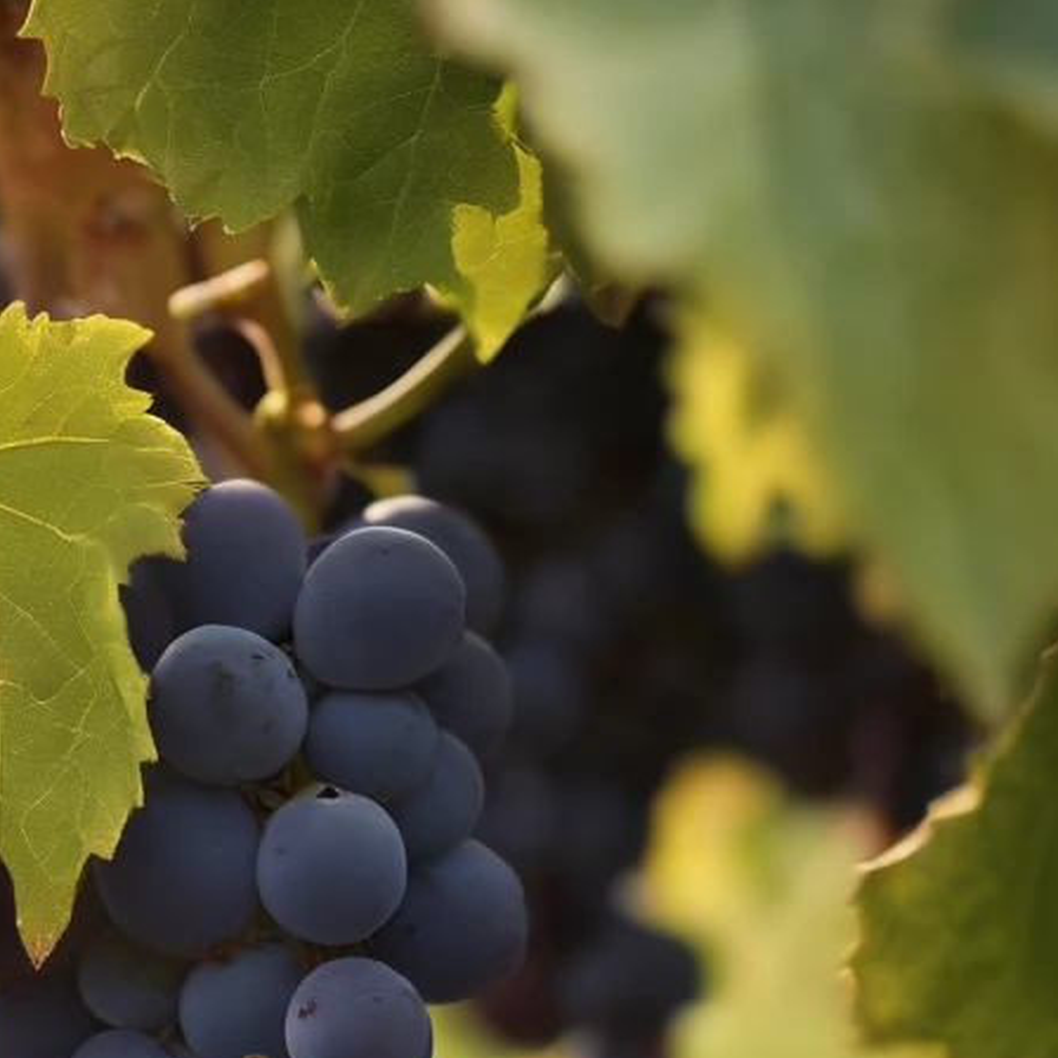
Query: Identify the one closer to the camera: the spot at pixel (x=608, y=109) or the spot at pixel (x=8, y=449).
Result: The spot at pixel (x=608, y=109).
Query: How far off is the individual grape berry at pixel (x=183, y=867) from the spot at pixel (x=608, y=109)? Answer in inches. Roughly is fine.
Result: ~4 in.
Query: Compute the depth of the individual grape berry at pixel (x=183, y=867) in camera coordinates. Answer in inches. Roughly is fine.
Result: ~13 in.
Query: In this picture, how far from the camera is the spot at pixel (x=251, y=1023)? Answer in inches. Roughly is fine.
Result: ~13 in.
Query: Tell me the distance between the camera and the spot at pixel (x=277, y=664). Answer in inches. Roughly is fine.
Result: ~13 in.
